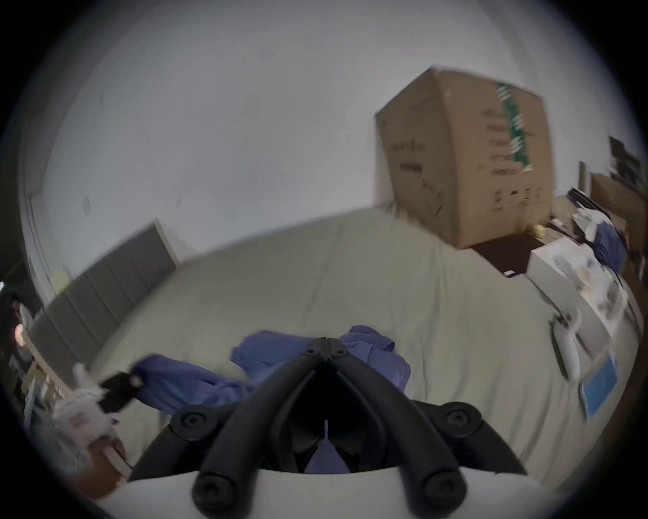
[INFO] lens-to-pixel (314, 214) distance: 103 cm
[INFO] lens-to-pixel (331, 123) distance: 81 cm
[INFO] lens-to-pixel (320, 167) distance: 92 cm
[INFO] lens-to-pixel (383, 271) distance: 46 cm
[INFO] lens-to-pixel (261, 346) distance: 31 cm
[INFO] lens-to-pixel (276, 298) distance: 48 cm
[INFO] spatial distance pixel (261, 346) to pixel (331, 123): 99 cm
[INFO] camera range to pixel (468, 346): 23 cm
